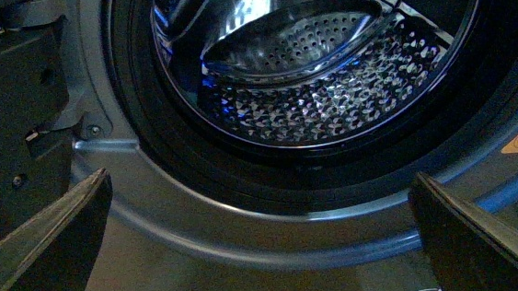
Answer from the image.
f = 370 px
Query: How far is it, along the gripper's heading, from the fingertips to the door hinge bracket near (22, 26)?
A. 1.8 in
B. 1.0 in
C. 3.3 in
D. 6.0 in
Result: D.
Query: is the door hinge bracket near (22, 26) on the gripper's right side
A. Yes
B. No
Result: B.
